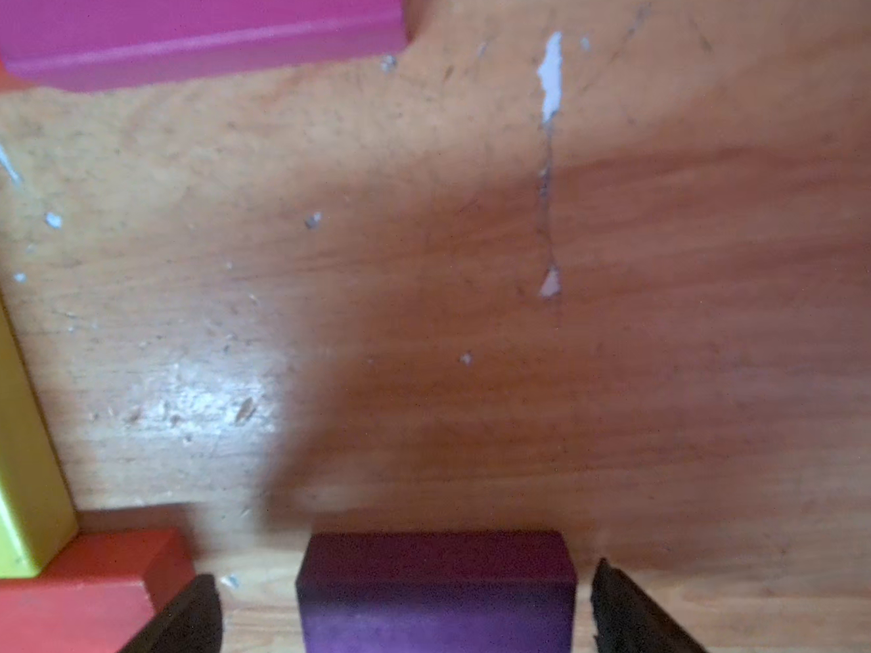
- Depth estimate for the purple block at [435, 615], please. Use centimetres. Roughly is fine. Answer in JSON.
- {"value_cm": 9}
